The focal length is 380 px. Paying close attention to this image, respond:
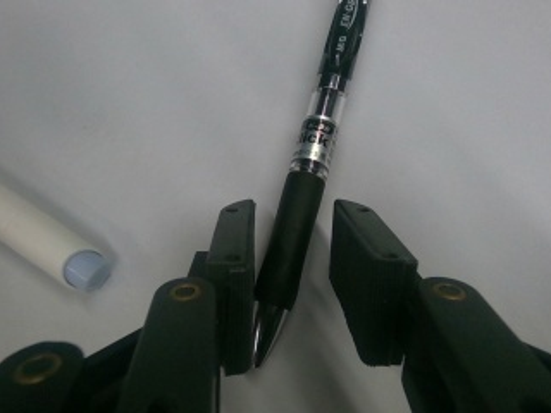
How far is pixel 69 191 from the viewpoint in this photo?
11.5 centimetres

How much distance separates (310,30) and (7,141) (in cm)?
11.4

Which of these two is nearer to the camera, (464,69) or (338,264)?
(338,264)

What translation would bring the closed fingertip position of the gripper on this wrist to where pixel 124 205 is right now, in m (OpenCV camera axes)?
(-0.049, -0.007, 0.002)

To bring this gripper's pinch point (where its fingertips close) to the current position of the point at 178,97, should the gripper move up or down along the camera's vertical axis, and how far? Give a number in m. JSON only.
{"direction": "up", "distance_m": 0.044}

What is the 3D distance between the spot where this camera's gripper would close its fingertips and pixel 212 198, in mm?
24

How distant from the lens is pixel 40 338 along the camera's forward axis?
10.1 cm

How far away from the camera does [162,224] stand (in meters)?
0.113

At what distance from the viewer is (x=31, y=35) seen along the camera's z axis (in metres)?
0.133

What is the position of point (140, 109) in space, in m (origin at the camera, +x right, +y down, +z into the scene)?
(-0.046, -0.033, 0.126)

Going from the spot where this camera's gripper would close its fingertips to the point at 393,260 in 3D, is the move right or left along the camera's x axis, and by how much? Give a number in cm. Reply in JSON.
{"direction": "right", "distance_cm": 2.0}

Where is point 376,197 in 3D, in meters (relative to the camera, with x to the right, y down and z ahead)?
(0.031, -0.003, 0.120)

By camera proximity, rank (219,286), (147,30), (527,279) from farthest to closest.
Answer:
(147,30), (527,279), (219,286)

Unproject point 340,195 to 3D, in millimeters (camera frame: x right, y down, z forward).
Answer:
(20, -4, 120)

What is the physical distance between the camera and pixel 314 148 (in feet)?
0.373

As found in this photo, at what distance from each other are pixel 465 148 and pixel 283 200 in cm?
6.5

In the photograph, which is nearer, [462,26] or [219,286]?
[219,286]

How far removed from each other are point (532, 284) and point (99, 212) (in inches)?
5.19

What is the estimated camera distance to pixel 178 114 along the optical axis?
126 mm

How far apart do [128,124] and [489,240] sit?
121mm

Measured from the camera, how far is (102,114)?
124 millimetres

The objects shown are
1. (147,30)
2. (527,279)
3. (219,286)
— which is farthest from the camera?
(147,30)

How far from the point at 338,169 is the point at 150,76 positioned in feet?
0.241

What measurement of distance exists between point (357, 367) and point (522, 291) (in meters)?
0.054

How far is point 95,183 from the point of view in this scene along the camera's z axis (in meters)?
0.116

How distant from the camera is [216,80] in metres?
0.131
